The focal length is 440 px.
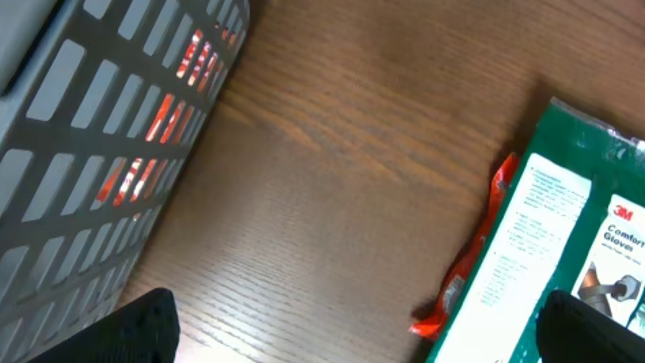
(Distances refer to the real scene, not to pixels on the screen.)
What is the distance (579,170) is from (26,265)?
0.338 m

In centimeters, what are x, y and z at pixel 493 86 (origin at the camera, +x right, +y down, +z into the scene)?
(14.8, -8.2, 36.7)

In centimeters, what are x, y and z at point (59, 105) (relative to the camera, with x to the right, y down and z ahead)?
(-8.4, -2.4, 14.5)

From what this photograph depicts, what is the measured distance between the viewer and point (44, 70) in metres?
0.105

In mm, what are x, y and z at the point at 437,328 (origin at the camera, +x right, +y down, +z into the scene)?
(94, 119, 359)

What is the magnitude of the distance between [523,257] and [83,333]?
30.8 centimetres

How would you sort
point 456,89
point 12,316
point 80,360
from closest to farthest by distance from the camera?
point 80,360
point 12,316
point 456,89

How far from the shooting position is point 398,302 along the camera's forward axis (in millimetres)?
369

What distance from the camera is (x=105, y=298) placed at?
0.313m

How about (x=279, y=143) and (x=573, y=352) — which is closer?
(x=573, y=352)

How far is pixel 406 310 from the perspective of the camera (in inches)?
14.52

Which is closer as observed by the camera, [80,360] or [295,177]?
[80,360]

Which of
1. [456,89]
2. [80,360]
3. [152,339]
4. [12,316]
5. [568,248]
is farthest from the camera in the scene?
[456,89]

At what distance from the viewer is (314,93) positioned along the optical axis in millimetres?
371

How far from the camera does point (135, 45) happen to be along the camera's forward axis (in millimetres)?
172

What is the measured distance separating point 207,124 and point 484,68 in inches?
9.46

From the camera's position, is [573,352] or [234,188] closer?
[573,352]

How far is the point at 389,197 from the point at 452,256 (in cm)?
7.3

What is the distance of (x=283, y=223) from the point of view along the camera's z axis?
37.1 centimetres

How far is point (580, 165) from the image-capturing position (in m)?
0.318

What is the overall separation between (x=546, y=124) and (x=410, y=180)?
0.115 meters

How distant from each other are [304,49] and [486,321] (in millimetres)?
259

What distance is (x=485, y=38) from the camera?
0.367m
